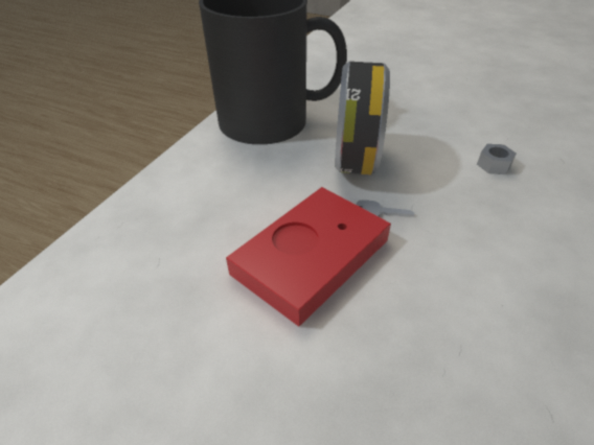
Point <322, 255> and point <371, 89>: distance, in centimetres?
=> 12.5 cm.
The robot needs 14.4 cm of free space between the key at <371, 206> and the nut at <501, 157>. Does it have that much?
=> Nope.
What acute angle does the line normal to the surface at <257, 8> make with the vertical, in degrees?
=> 90°.
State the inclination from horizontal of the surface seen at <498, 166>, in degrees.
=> 89°.
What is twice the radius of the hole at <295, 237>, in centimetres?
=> 3.1 cm.
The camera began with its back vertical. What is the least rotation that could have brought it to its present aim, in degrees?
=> 43°.
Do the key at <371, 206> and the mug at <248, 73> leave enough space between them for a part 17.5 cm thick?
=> Nope.
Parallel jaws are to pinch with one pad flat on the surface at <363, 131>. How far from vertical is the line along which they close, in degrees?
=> 71°.
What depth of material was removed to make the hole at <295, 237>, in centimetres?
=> 0.3 cm.
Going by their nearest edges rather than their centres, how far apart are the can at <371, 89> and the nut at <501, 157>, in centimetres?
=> 8.8 cm.
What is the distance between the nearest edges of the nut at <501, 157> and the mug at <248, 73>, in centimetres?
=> 14.1 cm.
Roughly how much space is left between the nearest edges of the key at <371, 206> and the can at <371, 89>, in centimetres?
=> 2.3 cm.
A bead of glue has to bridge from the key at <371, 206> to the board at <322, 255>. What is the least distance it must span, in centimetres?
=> 0.6 cm.
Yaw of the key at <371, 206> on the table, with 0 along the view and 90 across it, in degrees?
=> 80°.
